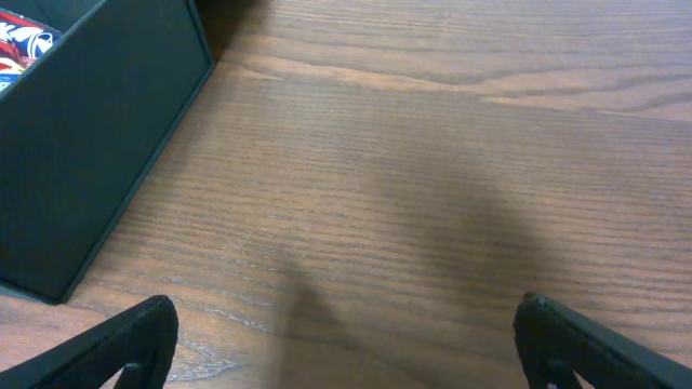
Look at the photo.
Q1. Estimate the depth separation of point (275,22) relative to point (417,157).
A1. 7.7 centimeters

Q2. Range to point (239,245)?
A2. 17.6 centimeters

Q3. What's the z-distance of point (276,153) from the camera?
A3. 20.9 centimeters

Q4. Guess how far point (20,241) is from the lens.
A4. 13.7 centimeters

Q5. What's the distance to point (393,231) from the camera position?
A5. 18.1 centimeters

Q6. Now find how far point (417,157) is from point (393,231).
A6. 5.3 centimeters

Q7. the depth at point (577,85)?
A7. 24.4 centimeters

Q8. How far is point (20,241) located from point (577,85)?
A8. 32.5 centimeters

